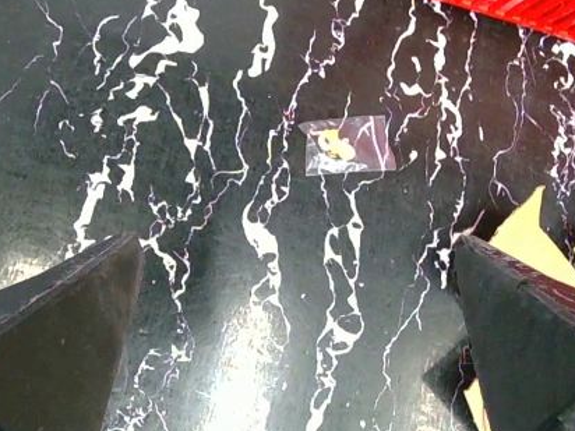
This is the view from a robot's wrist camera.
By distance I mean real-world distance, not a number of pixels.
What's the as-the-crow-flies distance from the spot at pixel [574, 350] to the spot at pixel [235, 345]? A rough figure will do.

Approx. 0.26m.

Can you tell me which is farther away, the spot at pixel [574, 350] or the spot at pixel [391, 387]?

The spot at pixel [391, 387].

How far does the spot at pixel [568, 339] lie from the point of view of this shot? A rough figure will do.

Approx. 0.09m.

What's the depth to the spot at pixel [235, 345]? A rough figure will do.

Approx. 0.32m.

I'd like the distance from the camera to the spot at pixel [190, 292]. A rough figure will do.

Approx. 0.32m.

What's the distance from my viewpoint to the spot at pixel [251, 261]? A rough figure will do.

Approx. 0.33m.

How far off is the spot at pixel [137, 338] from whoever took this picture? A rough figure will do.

Approx. 0.31m.

